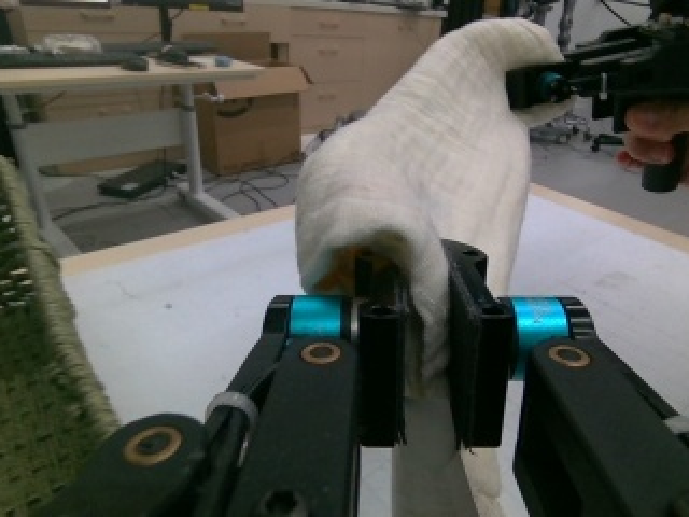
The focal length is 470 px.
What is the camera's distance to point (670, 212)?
7.978 feet

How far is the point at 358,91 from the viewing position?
10.450 ft

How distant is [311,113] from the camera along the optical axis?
3.032 metres

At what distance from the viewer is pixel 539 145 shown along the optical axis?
347.4 cm

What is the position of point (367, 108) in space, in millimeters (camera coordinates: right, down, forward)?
(163, -1054, 3286)

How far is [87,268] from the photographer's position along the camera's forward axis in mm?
443

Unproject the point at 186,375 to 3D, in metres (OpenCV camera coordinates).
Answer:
(-0.108, 0.081, 0.328)

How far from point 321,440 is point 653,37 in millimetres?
325

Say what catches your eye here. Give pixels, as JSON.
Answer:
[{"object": "cloth", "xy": [431, 171]}]

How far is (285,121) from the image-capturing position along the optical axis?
260.2 centimetres

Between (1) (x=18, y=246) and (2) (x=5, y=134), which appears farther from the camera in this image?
(2) (x=5, y=134)

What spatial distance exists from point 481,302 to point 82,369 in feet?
0.479

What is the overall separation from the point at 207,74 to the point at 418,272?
62.57 inches

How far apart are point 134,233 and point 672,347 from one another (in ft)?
6.258

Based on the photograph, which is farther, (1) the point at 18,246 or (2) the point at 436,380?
(1) the point at 18,246

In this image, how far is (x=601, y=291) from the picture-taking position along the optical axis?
0.441 m

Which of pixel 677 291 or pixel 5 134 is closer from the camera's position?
pixel 677 291

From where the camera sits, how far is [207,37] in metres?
2.423
